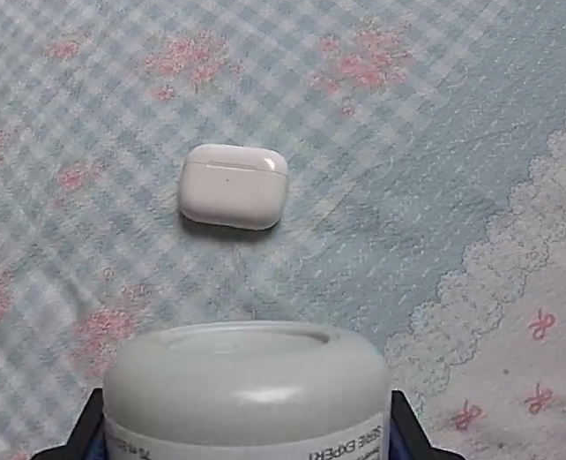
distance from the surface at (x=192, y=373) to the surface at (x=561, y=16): 33.0 cm
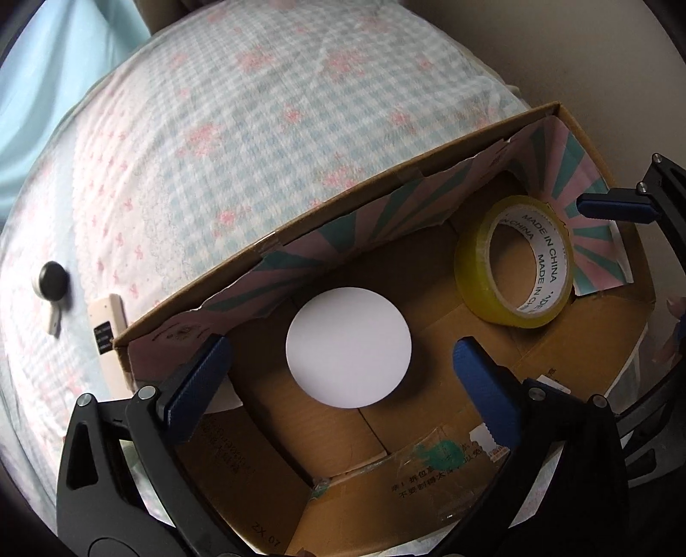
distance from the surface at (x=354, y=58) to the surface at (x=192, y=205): 23.0 cm
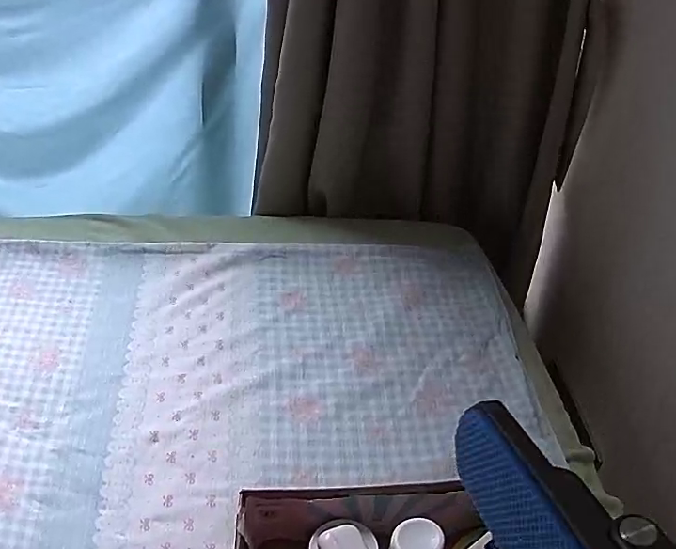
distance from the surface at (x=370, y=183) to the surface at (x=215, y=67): 38.5 cm
